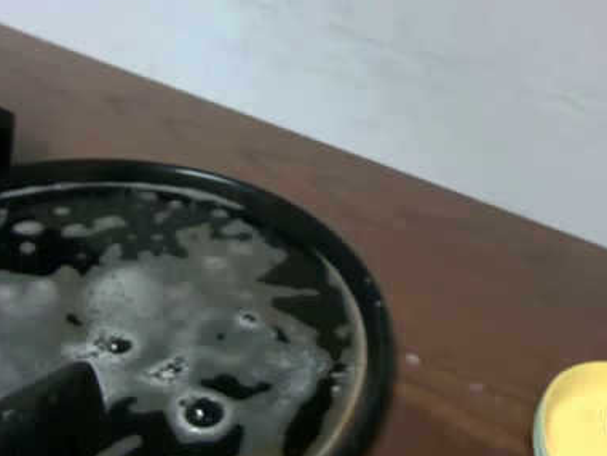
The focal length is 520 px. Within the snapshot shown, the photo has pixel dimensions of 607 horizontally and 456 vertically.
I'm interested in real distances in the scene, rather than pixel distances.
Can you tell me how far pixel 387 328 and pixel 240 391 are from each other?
0.370 feet

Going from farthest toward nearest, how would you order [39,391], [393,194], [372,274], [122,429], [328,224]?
[393,194] → [328,224] → [372,274] → [122,429] → [39,391]

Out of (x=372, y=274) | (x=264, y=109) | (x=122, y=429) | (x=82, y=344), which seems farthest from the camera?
(x=264, y=109)

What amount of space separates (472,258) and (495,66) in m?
0.21

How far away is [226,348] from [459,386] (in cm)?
15.6

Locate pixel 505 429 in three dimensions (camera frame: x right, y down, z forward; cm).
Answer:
(12.7, 12.6, 31.5)

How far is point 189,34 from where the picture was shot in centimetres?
68.9

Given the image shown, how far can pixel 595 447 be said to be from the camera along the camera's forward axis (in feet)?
1.00

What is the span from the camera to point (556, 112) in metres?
0.53

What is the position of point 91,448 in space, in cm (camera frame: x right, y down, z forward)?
(-3.9, 4.0, 9.9)

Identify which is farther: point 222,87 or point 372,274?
point 222,87

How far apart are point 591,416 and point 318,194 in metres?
0.32

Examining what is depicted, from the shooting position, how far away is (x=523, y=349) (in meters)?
0.38

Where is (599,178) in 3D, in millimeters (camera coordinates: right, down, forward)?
(323, -54, 536)

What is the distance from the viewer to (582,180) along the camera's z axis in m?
0.55

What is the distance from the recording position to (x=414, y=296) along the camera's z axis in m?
0.42

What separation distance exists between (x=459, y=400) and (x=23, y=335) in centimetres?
27.0

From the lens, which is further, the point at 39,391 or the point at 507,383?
the point at 507,383

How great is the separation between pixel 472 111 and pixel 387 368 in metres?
0.35

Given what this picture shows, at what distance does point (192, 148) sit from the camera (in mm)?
583

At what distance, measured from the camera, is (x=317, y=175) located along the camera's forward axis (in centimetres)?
57.9

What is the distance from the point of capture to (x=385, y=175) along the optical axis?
2.009ft

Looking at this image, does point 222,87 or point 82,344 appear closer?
point 82,344
